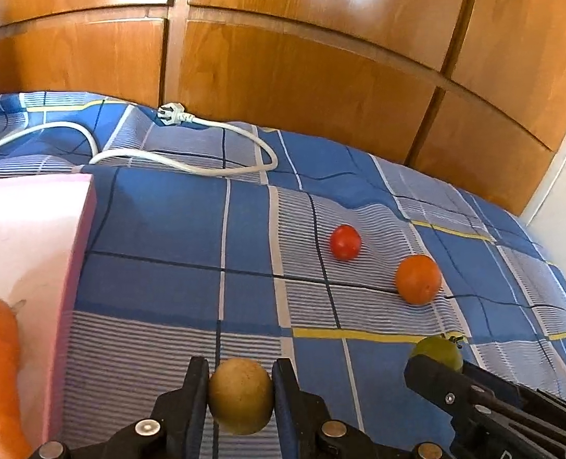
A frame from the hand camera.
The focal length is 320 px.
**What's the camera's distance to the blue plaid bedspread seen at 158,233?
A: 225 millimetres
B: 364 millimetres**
A: 225 millimetres

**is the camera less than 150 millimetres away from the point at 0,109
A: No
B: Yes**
A: No

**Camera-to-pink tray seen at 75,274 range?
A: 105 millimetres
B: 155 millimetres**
B: 155 millimetres

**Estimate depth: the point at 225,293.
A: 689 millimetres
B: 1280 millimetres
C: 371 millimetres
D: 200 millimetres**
D: 200 millimetres

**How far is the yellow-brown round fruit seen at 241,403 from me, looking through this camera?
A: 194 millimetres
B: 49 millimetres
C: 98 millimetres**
C: 98 millimetres

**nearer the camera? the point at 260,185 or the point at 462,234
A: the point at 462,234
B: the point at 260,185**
B: the point at 260,185

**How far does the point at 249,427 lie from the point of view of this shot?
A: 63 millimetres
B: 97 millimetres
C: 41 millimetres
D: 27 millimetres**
B: 97 millimetres

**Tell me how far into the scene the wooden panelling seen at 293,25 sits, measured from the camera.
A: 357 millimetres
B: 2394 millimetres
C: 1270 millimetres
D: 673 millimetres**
A: 357 millimetres

